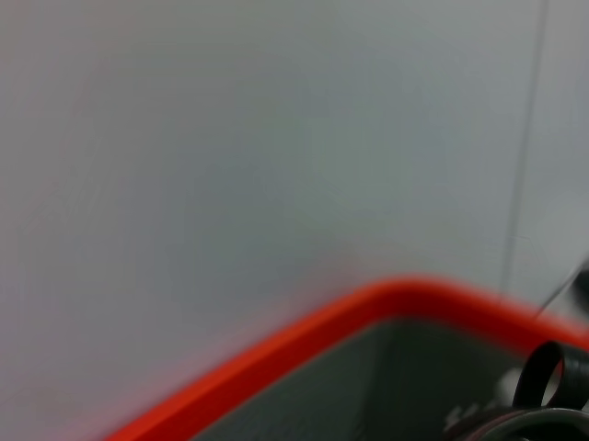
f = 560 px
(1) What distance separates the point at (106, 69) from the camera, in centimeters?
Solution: 18.7 centimeters
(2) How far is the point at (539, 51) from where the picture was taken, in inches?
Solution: 15.1 inches
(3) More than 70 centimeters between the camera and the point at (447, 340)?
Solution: no
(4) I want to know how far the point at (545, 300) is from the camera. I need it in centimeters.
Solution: 52.3 centimeters
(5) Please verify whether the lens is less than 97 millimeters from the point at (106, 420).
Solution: no
